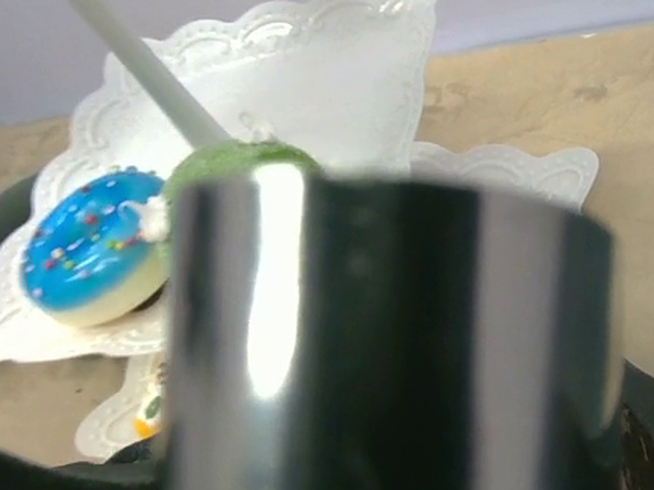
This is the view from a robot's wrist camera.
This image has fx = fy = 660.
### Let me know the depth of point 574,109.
16.6 inches

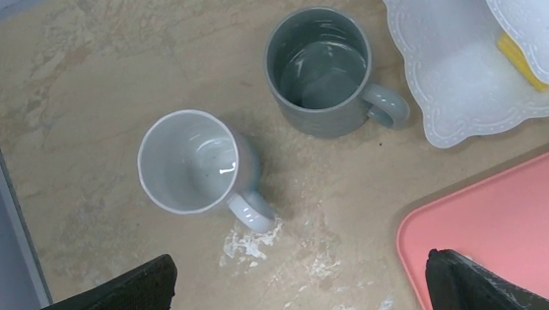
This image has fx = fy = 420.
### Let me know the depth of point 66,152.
19.3 inches

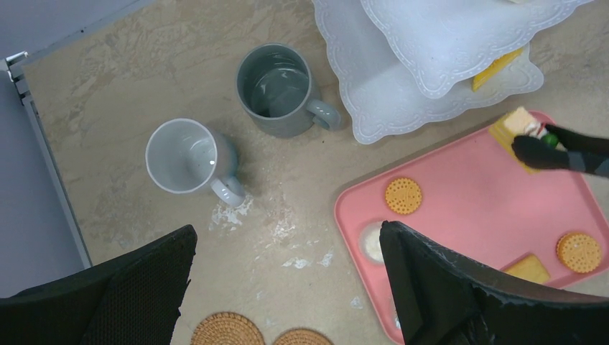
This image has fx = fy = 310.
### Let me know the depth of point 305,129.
16.4 inches

